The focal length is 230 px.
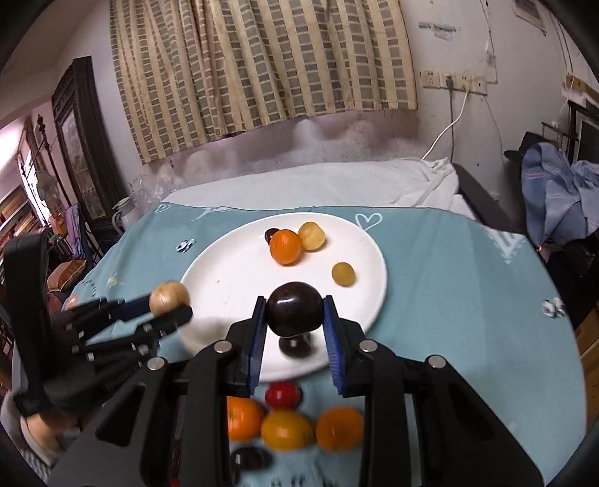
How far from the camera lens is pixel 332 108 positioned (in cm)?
78.5

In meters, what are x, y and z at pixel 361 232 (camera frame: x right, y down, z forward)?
(0.084, -0.016, 0.289)

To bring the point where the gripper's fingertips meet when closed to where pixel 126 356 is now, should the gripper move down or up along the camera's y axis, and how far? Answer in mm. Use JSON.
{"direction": "down", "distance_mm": 30}

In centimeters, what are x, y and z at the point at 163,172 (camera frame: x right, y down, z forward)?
(-82.6, -44.9, 120.7)

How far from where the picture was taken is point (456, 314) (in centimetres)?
17.5

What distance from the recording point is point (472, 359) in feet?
0.441

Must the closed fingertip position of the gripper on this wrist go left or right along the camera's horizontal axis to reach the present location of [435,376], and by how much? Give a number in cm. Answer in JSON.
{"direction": "right", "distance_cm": 4.2}

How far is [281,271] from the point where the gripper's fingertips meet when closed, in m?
0.177

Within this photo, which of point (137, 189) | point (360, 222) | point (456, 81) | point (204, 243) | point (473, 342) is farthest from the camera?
point (137, 189)

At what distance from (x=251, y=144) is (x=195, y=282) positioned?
918mm

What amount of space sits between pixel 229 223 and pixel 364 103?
2.105ft

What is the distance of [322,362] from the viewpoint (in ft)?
0.547

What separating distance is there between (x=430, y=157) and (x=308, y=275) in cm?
91.1

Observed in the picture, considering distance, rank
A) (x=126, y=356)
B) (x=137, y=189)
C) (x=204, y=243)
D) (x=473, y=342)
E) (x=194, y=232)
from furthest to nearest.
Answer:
(x=137, y=189) > (x=194, y=232) > (x=204, y=243) > (x=473, y=342) > (x=126, y=356)

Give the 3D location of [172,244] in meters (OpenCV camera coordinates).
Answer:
(-0.258, 0.000, 0.430)

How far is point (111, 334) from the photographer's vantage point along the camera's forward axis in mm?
262

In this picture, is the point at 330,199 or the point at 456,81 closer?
the point at 330,199

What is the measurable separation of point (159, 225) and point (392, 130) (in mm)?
959

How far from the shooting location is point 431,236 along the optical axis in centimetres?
26.5

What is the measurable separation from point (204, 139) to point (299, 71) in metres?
0.521

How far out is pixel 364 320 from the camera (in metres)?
0.192

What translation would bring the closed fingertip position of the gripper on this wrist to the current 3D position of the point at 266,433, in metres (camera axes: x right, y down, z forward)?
(-0.024, 0.106, 0.001)

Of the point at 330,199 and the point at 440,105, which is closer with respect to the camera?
the point at 330,199

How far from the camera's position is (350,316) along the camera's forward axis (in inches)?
8.70

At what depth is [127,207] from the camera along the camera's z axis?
0.880 meters

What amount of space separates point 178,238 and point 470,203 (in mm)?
587

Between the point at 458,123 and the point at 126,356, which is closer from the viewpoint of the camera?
the point at 126,356
